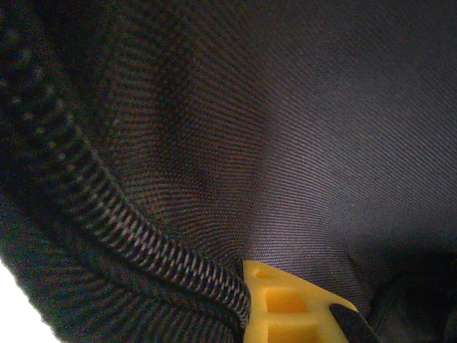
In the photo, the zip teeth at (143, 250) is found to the left of the gripper.
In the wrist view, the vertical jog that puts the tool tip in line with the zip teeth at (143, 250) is 35 mm up.
